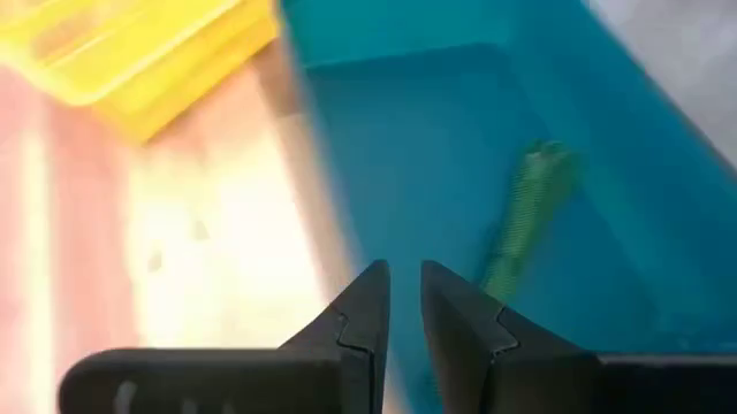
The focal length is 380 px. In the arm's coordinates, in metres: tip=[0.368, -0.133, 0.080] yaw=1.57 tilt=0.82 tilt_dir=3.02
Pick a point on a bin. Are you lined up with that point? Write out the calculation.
Bin: at (449, 81)
Where the gripper would land if it went straight down: (366, 325)
Offset right in the picture ~ 0.061 m
Offset up in the picture ~ 0.177 m
Picture right, in the arm's axes = (cos(yaw), sin(yaw)) = (cos(1.57), sin(1.57)) = (0.001, 1.000)
Picture up, in the arm's axes = (-sin(yaw), cos(yaw)) = (-1.000, 0.001)
Move = offset right * picture right + offset up * picture up = 0.061 * (0.001, 1.000) + 0.177 * (-1.000, 0.001) = (-0.177, 0.061) m
Target = tip + move = (0.368, -0.133) + (-0.177, 0.061) = (0.191, -0.072) m
Length of the move = sqrt((-0.177)**2 + 0.061**2) = 0.187 m
Lined up (within 0.02 m)? 0.187 >= 0.02, so no
